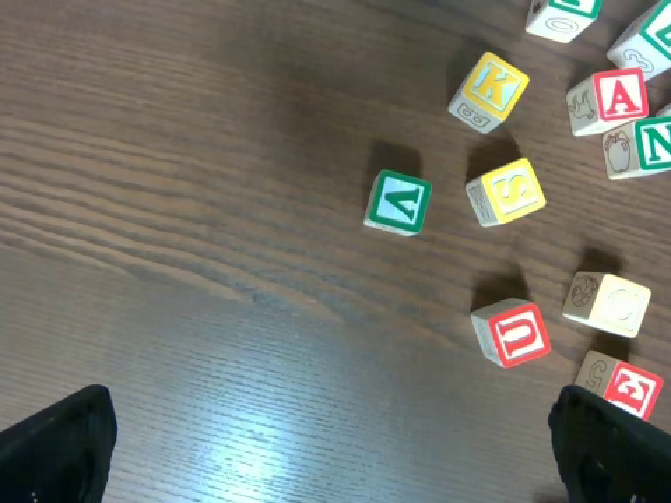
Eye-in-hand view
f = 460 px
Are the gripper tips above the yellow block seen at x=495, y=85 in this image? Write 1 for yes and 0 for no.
0
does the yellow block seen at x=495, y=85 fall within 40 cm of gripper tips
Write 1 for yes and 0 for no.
1
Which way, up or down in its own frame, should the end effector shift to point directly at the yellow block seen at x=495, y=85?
up
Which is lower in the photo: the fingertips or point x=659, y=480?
point x=659, y=480
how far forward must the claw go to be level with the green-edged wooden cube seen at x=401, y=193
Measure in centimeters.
roughly 17.5 cm
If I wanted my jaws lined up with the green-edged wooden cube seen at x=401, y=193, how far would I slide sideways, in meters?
0.041 m right
